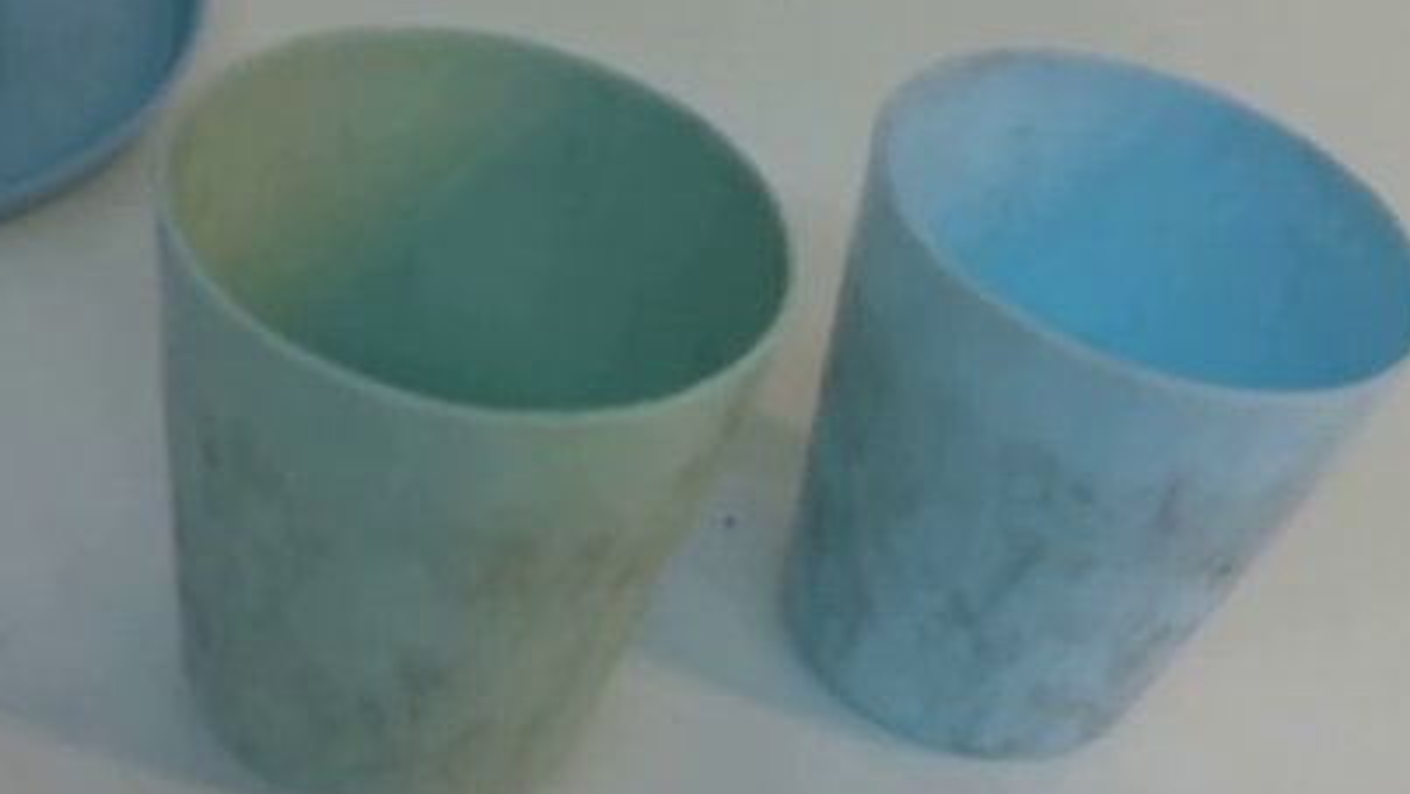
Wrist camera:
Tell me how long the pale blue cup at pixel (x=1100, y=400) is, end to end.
10.4 cm
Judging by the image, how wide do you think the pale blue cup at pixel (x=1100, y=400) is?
6.8 cm
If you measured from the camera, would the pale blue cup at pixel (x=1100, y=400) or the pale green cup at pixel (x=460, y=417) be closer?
the pale green cup
